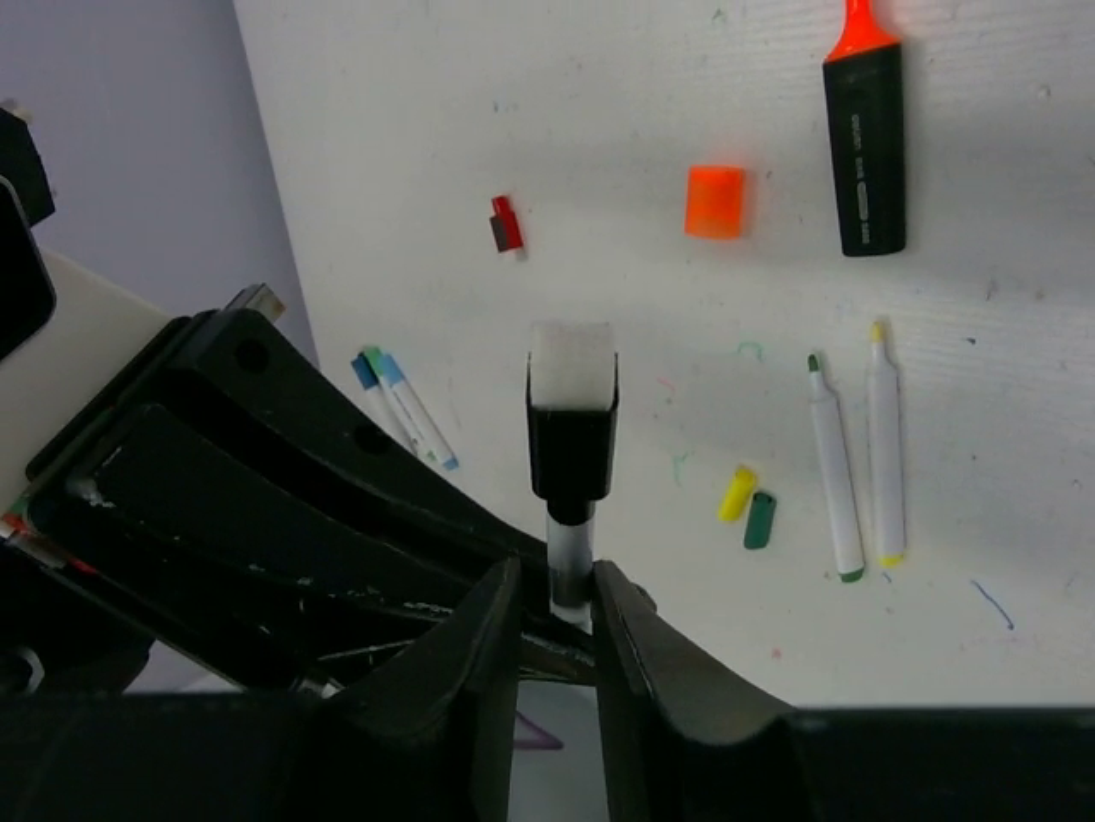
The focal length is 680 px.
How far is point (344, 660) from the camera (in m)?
0.16
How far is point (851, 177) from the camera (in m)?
0.25
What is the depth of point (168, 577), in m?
0.14
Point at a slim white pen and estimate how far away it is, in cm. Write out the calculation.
Pixel: (823, 401)
Edge pixels: (817, 357), (853, 580)
Apparent size = √((853 - 817)² + (580 - 357)²) = 226 px
Actual size ≈ 10.9 cm
Depth = focal length · actual size / apparent size = 680 · 10.9 / 226 = 32.8 cm
